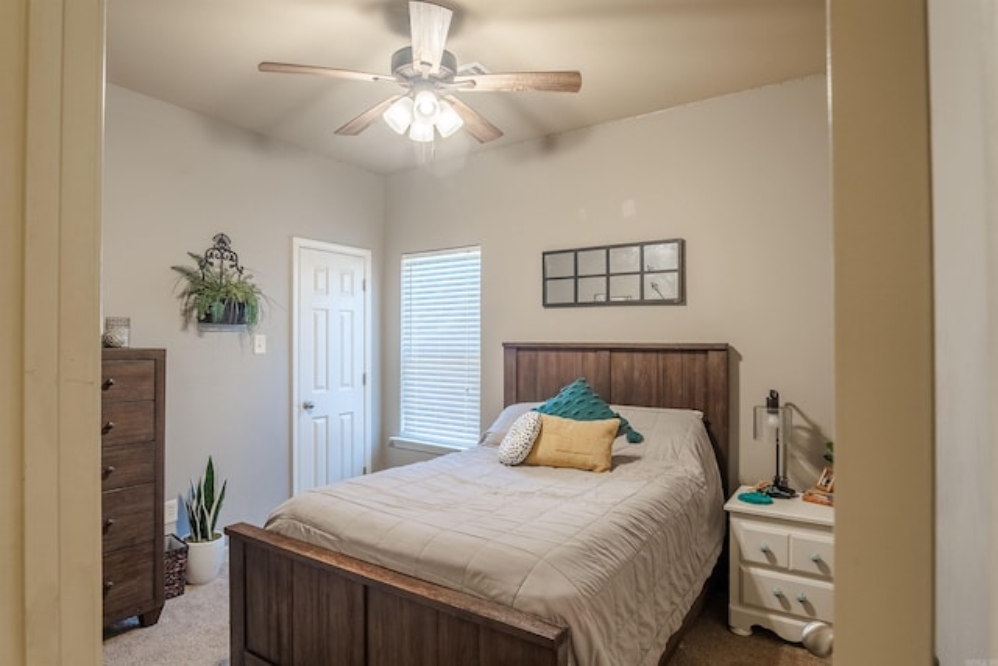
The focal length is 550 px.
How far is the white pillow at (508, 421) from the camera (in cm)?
347.1
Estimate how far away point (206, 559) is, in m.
3.080
